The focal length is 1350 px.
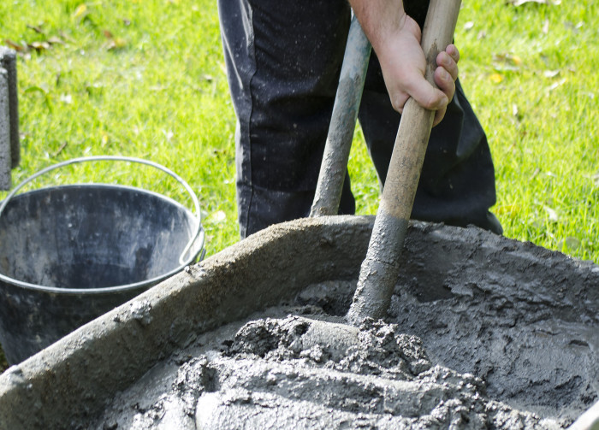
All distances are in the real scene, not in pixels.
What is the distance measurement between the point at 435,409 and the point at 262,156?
2249mm

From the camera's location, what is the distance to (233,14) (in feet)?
14.6

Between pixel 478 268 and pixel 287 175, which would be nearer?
pixel 478 268

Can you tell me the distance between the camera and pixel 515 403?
116 inches

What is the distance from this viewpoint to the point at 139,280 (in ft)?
15.7

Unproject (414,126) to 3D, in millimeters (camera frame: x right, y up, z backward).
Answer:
(274, 210, -3217)

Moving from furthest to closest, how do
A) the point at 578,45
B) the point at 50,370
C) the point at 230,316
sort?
1. the point at 578,45
2. the point at 230,316
3. the point at 50,370

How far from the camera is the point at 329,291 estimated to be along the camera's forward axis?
3576mm

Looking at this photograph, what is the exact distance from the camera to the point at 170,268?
4.64 meters

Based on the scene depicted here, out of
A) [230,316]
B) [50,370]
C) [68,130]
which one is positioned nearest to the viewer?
[50,370]

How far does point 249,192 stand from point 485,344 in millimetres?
1748

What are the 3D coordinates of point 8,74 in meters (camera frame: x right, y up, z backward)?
(-1.03, 0.50, -4.77)

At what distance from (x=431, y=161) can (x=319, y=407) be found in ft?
7.65

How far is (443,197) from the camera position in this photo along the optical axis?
195 inches

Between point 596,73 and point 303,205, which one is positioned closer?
point 303,205

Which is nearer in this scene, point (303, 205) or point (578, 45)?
point (303, 205)

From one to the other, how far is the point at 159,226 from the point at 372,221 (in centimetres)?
131

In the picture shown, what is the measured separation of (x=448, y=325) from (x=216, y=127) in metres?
3.96

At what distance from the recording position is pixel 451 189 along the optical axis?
4930mm

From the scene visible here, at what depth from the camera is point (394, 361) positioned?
287 cm

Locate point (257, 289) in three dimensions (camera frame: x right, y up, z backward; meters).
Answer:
(-0.10, -0.18, -3.32)

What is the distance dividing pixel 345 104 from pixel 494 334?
778 mm

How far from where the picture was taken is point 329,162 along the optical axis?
367cm
